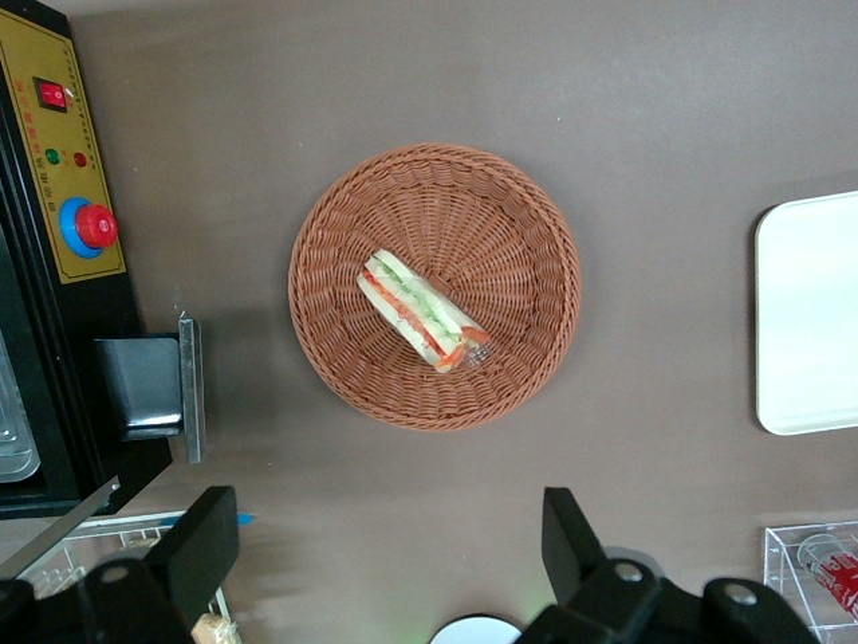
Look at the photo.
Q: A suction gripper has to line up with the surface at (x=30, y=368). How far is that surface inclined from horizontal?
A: About 2 degrees.
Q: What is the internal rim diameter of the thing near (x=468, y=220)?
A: About 0.27 m.
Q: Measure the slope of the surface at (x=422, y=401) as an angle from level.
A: About 51 degrees.
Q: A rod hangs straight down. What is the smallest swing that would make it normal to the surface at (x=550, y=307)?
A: About 61 degrees.
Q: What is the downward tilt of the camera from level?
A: About 75 degrees.
